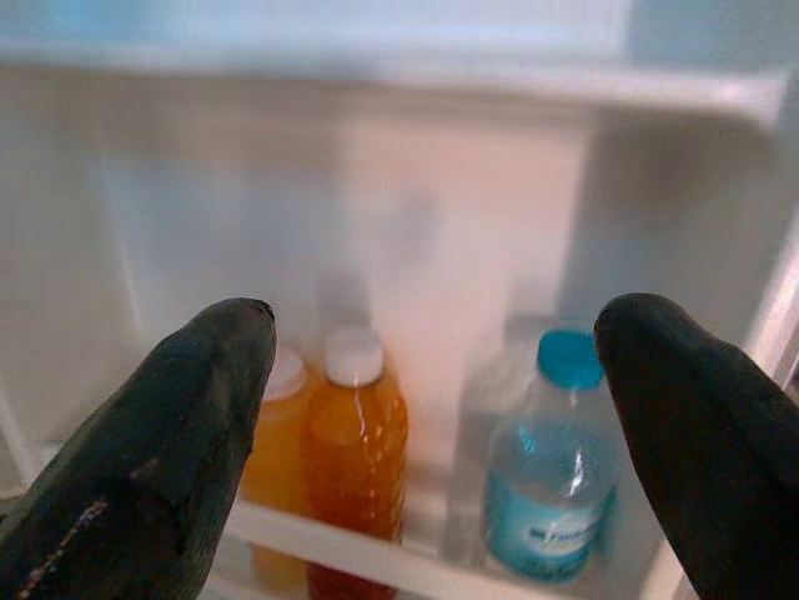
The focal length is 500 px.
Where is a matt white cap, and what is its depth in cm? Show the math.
Pixel: (353, 349)
Opposite edges: (354, 326), (354, 386)
Span in the image = 386 − 326 = 60 px
Physical span ≈ 3.0 cm
Depth = focal length × physical span / span in the image = 500 × 3.0 / 60 = 25.0 cm
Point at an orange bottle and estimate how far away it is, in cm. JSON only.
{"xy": [356, 425], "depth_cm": 25.2}
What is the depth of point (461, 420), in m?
0.282
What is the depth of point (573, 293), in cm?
23.5
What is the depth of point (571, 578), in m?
0.230
